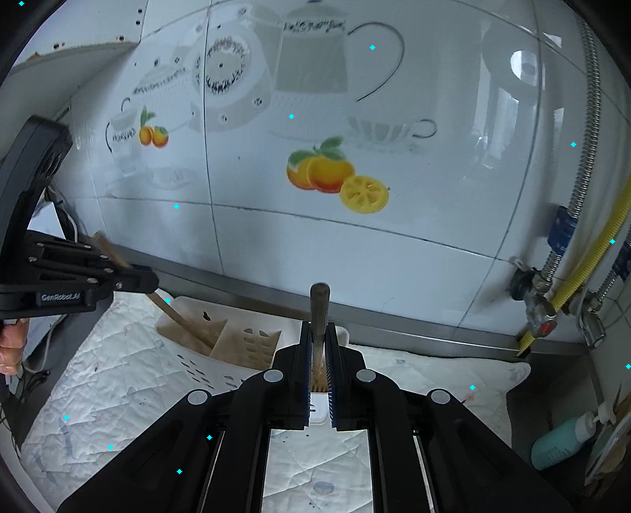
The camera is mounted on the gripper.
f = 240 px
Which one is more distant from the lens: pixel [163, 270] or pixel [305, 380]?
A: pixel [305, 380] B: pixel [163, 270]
B

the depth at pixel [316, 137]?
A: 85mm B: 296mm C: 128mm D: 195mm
D

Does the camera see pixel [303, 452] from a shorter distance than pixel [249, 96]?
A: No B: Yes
A

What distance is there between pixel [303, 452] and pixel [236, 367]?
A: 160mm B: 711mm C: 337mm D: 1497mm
A

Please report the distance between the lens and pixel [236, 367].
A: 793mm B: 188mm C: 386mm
B

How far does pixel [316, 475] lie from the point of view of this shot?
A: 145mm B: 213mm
B

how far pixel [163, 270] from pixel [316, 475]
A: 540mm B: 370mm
B

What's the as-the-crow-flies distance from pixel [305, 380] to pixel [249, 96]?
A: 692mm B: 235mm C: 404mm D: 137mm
B

